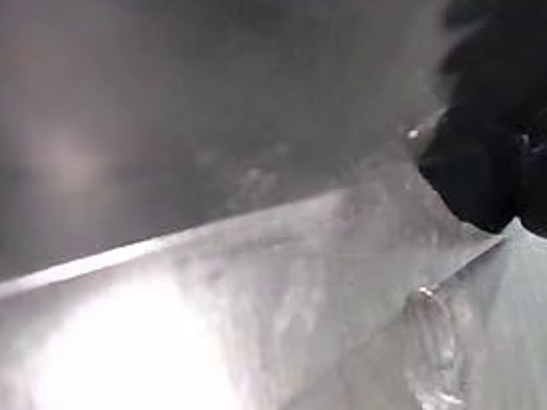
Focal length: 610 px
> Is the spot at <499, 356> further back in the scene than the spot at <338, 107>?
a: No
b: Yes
b
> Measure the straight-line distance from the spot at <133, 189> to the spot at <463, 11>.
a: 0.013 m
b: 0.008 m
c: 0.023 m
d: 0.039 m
d
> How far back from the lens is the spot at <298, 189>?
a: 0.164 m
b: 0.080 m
b
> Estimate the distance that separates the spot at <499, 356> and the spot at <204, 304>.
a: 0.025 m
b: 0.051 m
b
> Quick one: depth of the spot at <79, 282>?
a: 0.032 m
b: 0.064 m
b
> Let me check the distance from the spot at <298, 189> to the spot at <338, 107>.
0.014 m
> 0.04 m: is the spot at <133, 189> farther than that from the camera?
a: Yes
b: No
a
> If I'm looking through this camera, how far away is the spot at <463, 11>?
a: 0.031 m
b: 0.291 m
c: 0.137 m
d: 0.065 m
d
